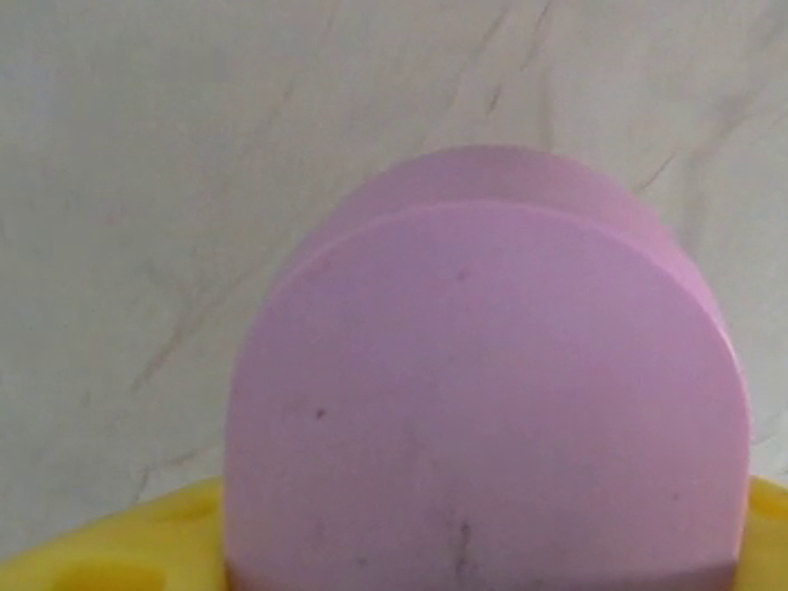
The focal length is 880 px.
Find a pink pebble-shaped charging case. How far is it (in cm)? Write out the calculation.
Position in the image: (489, 456)
Endpoints: (228, 436), (746, 436)
Size in the image = 746 - 228 = 518 px
Real size ~ 3.9 cm
Distance from the camera = focal length * real size / size in the image = 880 * 3.9 / 518 = 6.6 cm
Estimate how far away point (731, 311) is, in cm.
15.4
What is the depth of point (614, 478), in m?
0.064
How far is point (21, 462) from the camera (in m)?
0.159
